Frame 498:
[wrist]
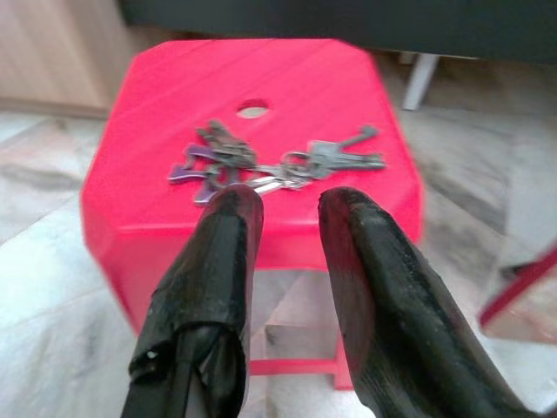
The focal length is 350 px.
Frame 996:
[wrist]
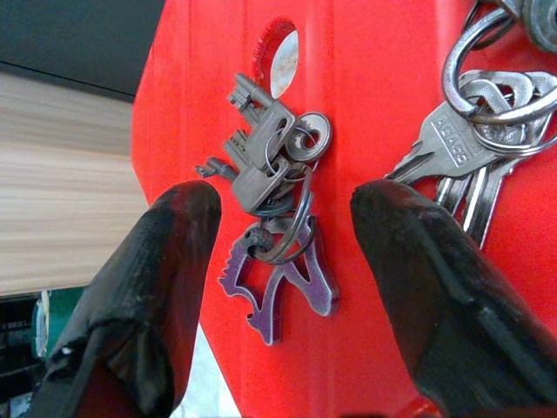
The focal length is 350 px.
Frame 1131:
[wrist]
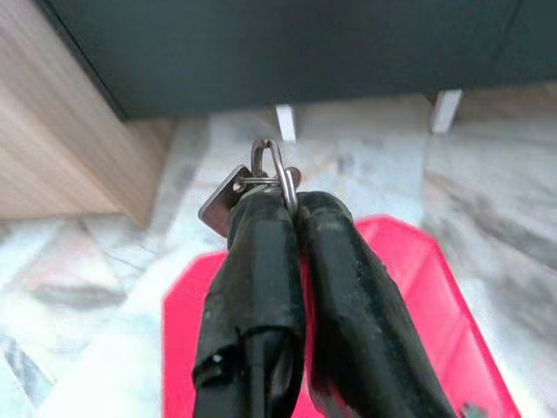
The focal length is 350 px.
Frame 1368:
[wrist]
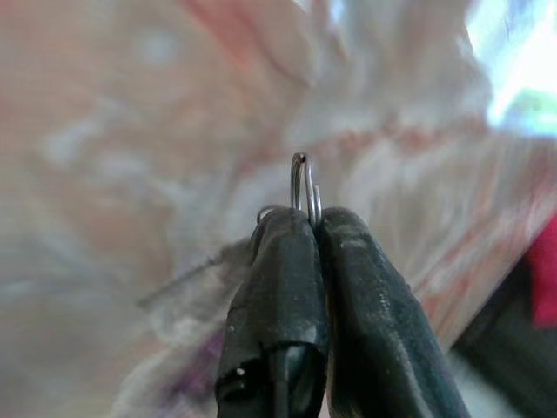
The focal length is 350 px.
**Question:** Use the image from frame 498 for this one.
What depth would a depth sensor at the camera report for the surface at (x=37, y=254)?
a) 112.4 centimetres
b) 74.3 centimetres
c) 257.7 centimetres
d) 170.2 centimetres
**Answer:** b) 74.3 centimetres

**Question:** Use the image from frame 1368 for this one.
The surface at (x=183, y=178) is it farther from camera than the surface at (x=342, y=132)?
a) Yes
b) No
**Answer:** b) No

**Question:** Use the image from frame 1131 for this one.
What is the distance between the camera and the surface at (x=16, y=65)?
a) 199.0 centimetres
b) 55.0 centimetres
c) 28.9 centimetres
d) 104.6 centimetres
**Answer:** b) 55.0 centimetres

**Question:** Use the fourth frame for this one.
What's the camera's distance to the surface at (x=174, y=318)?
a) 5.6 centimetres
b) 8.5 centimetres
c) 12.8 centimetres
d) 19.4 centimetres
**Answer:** d) 19.4 centimetres

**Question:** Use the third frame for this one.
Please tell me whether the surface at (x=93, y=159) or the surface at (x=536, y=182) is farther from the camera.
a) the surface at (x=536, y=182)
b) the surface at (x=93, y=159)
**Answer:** a) the surface at (x=536, y=182)

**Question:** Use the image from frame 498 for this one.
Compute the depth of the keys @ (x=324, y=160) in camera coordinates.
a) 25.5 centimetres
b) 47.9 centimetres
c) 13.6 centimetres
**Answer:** a) 25.5 centimetres

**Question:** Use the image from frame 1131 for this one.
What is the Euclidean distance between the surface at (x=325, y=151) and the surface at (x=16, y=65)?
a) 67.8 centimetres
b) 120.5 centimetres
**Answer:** a) 67.8 centimetres

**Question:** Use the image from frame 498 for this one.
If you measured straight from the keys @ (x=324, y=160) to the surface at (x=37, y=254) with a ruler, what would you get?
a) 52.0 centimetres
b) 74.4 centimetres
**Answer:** b) 74.4 centimetres

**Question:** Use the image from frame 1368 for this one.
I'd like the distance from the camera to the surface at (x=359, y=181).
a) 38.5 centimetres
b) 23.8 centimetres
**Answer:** b) 23.8 centimetres

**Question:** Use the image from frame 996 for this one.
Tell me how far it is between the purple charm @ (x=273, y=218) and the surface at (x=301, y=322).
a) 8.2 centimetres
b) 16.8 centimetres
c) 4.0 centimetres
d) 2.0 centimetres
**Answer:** c) 4.0 centimetres

